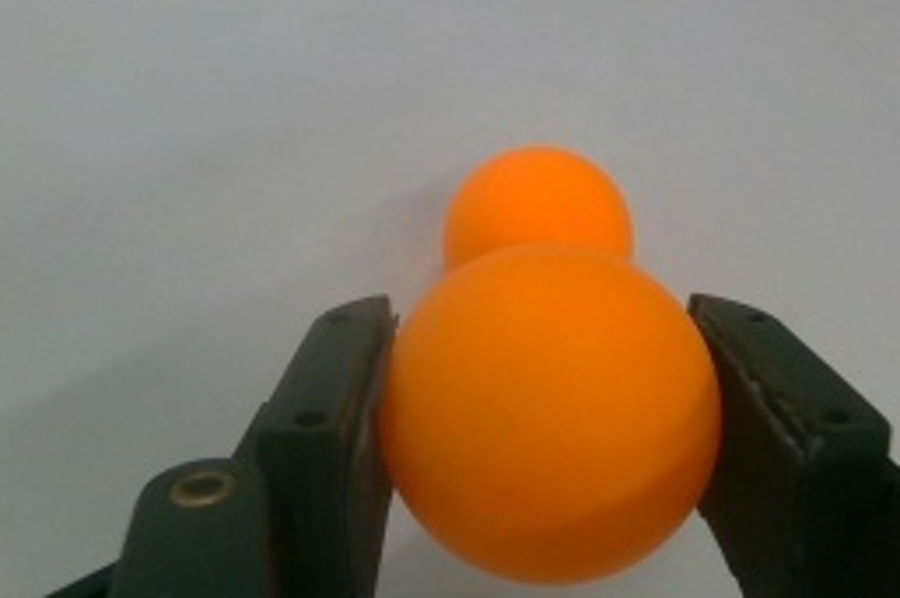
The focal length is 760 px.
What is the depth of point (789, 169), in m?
0.228
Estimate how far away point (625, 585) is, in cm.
15.1
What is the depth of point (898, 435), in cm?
18.6
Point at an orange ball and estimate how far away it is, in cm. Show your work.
Location: (541, 197)
Edge pixels: (451, 210), (622, 199)
Span in the image = sqrt((622 - 451)^2 + (210 - 199)^2) = 171 px
Real span: about 3.5 cm
Depth = focal length * real span / span in the image = 760 * 3.5 / 171 = 15.6 cm
